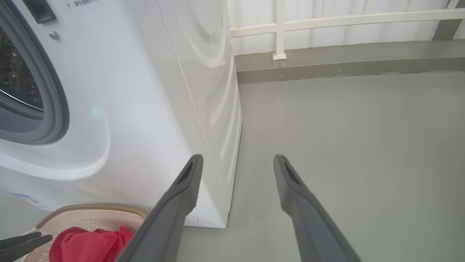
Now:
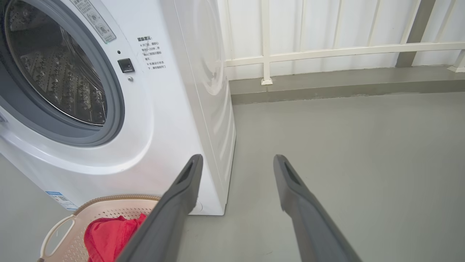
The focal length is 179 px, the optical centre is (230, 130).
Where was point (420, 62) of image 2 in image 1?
[462, 34]
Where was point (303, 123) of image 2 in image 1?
[324, 107]
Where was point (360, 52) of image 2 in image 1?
[396, 19]
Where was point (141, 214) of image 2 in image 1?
[121, 226]
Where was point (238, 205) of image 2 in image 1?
[245, 213]
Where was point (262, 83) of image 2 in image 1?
[274, 57]
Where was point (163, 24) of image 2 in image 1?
out of view
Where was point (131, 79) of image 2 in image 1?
[55, 36]
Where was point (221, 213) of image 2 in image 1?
[223, 226]
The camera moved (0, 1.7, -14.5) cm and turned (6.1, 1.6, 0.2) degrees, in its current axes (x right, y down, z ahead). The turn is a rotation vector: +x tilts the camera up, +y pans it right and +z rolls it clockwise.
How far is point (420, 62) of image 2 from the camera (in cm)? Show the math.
Match in image 1: (462, 34)
Lens distortion: too large to triangulate
Depth by eye ≈ 108.8 cm
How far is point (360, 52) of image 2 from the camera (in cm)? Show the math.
Match in image 1: (396, 19)
Lens distortion: too large to triangulate
Depth by eye ≈ 100.8 cm
